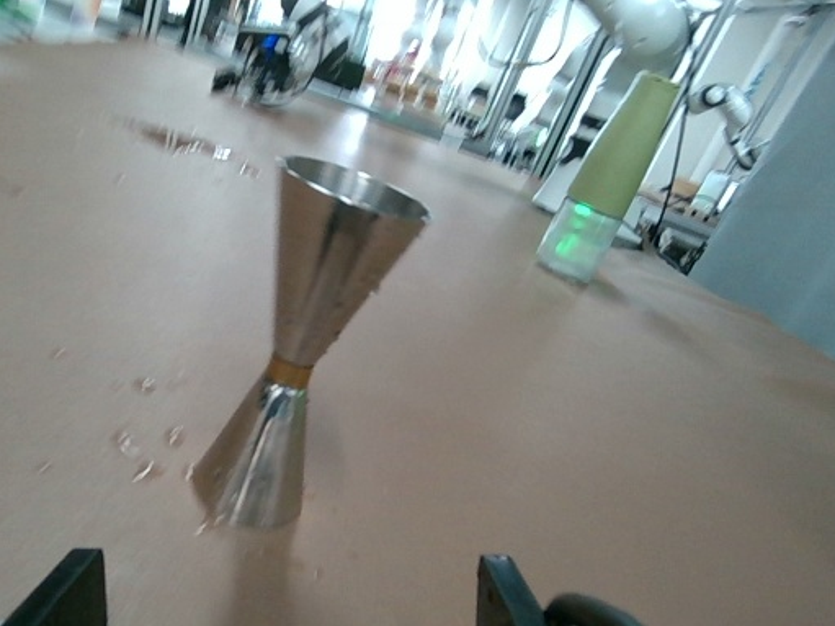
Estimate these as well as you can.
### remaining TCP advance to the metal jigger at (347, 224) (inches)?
about 0.5 in

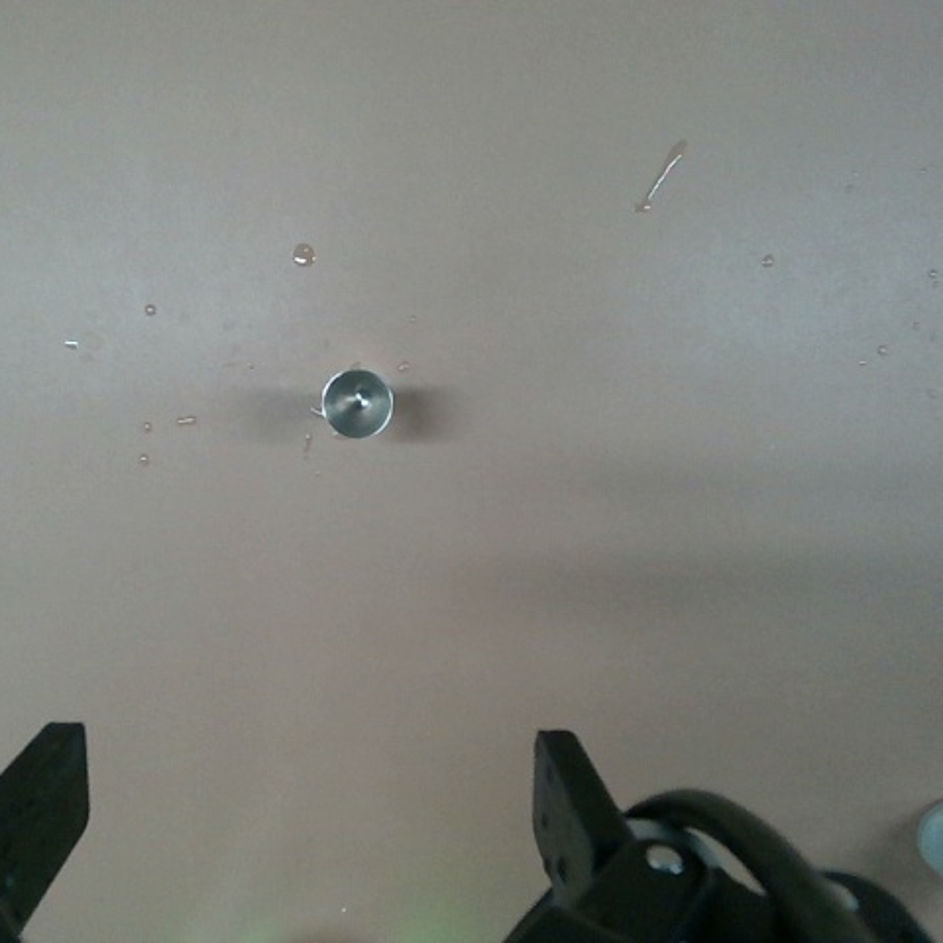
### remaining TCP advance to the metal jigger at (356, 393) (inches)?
about 14.9 in

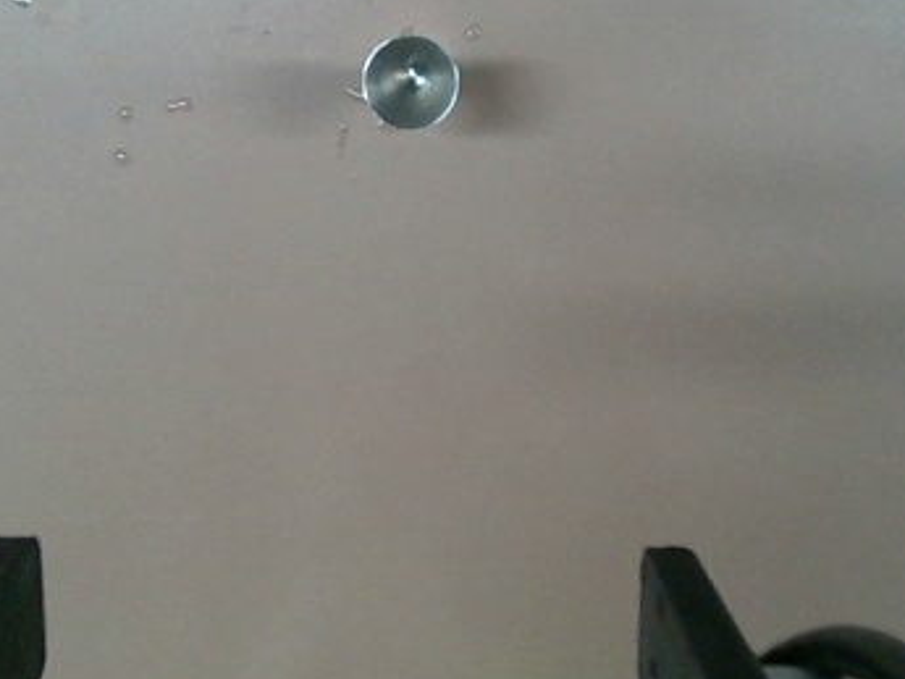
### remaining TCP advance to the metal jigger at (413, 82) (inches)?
about 14.7 in

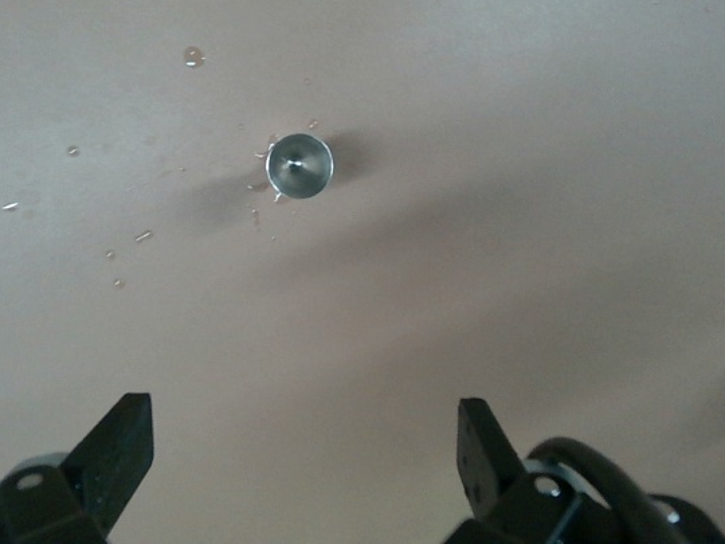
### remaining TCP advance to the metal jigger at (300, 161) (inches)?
about 8.8 in

